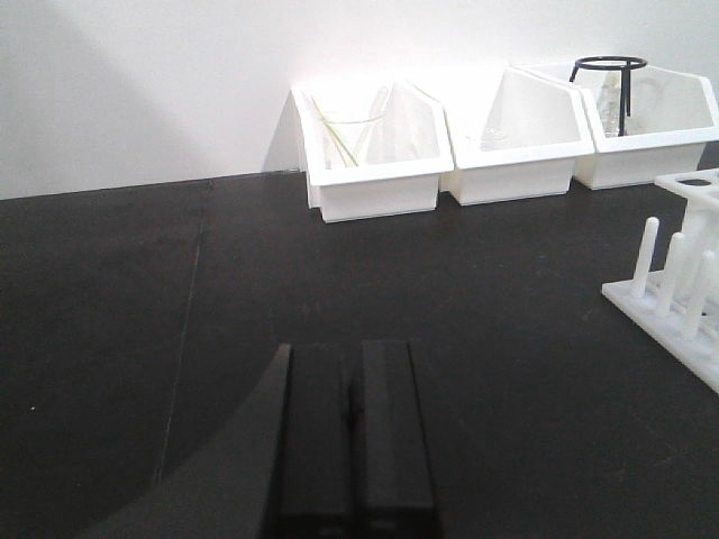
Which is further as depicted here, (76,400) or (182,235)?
(182,235)

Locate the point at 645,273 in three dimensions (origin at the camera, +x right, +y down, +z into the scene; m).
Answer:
(0.230, 0.023, 0.426)

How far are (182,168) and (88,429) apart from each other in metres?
0.48

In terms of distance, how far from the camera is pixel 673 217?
57.3cm

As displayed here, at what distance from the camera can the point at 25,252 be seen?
0.60 m

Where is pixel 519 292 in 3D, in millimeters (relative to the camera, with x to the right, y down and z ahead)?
(145, 41, 465)

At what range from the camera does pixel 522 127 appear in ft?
2.39

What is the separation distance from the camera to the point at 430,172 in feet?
1.90

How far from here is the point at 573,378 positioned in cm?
36.7

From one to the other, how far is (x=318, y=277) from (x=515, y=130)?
39.8cm

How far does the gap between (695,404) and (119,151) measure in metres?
0.70

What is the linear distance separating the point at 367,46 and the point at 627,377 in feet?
1.78

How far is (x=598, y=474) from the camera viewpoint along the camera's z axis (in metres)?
0.30

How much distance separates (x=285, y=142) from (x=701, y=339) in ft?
1.83

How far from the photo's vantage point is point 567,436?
324 millimetres

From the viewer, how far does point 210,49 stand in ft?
2.33

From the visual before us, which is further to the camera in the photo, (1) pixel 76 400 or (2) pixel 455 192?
(2) pixel 455 192

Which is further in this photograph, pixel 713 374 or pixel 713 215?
pixel 713 215

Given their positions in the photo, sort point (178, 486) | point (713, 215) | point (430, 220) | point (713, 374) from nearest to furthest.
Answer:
point (178, 486) → point (713, 374) → point (713, 215) → point (430, 220)

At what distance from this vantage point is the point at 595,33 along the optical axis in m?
0.79

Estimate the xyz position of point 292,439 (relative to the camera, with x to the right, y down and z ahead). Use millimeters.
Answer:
(-9, 30, 85)

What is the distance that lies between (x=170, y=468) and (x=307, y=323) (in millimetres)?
158

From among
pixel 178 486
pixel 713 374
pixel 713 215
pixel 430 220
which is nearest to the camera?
pixel 178 486
